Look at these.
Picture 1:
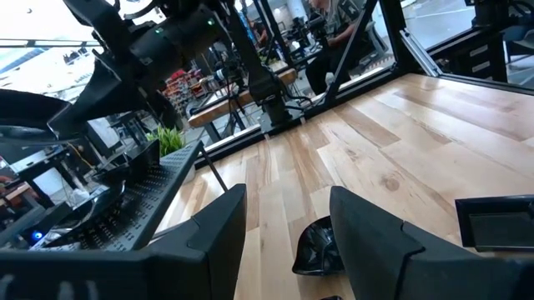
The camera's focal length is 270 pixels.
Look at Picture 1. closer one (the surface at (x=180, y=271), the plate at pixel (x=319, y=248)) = the surface at (x=180, y=271)
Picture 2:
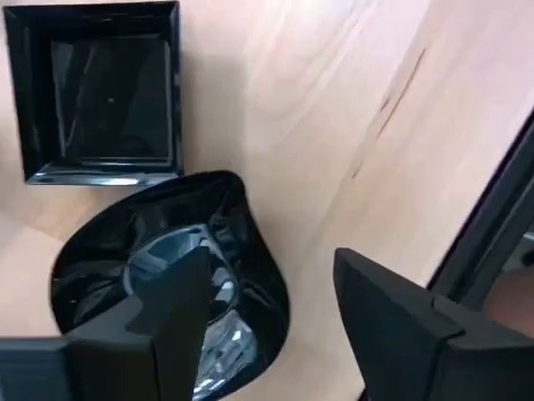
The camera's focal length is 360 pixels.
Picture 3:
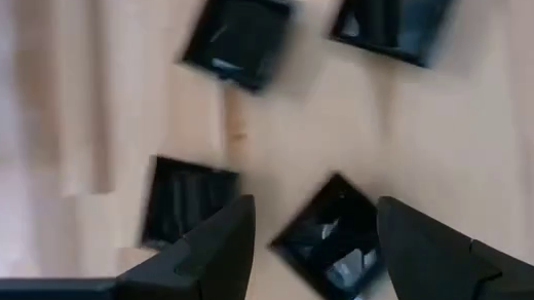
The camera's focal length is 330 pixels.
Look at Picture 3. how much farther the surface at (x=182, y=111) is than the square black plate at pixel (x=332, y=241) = 46 mm
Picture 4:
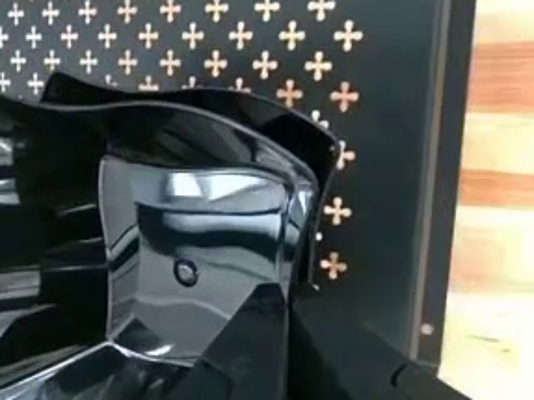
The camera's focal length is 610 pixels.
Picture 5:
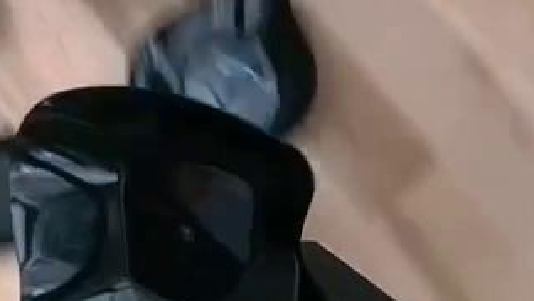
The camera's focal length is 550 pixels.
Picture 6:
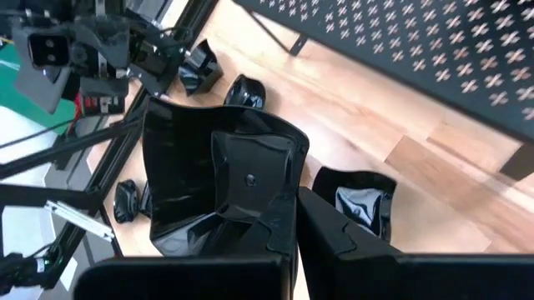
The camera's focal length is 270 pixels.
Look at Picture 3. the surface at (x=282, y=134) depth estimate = 219 mm
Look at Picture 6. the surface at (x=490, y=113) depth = 146 mm
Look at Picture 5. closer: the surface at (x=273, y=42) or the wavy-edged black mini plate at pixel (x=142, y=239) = the wavy-edged black mini plate at pixel (x=142, y=239)
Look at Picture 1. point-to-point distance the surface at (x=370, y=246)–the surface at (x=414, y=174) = 321 mm
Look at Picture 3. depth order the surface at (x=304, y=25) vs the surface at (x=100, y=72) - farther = the surface at (x=100, y=72)
